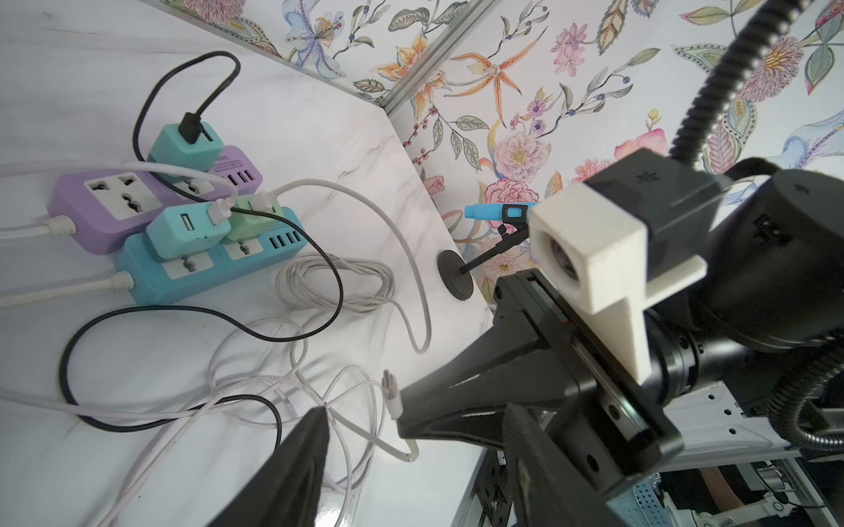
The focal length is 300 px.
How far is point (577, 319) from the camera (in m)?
0.149
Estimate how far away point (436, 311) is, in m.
0.548
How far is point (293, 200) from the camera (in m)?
0.403
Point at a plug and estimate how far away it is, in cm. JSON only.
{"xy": [183, 231], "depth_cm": 20.7}
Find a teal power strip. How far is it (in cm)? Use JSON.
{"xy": [171, 280], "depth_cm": 22.8}
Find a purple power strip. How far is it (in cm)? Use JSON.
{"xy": [112, 202], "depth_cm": 22.1}
